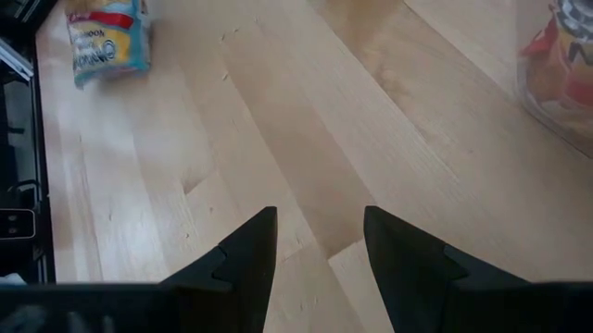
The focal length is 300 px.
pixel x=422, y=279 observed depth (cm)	7
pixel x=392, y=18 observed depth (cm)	21
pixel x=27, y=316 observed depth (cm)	3
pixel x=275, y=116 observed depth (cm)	24
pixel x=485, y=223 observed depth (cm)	16
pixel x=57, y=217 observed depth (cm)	39
